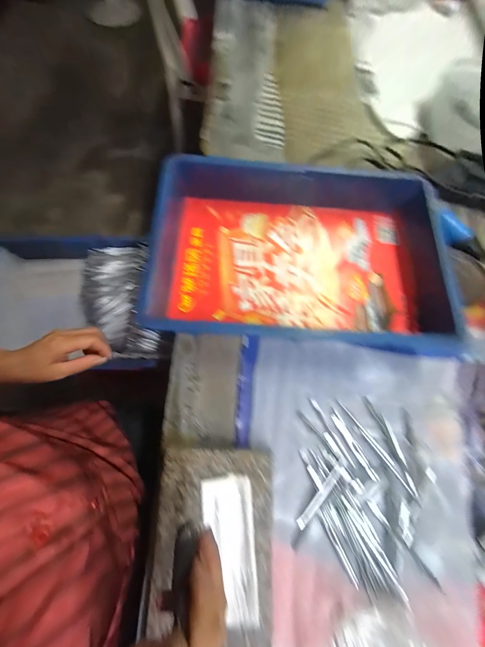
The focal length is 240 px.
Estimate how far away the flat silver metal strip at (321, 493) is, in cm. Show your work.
Edge pixels: (343, 465), (298, 528)
Real span ~ 10.0 cm
Apparent span = sqrt((343 - 298)**2 + (528 - 465)**2) = 77 px
Depth = focal length * real span / apparent span = 240 * 10.0 / 77 = 31.2 cm
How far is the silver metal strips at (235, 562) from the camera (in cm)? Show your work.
Edge pixels: (228, 473), (239, 631)
Real span ~ 17.7 cm
Apparent span = sqrt((239 - 228)**2 + (631 - 473)**2) = 158 px
Depth = focal length * real span / apparent span = 240 * 17.7 / 158 = 26.9 cm
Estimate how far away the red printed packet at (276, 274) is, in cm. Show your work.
Edge pixels: (174, 257), (411, 276)
Real span ~ 40.6 cm
Apparent span = sqrt((411 - 174)**2 + (276 - 257)**2) = 238 px
Depth = focal length * real span / apparent span = 240 * 40.6 / 238 = 40.9 cm
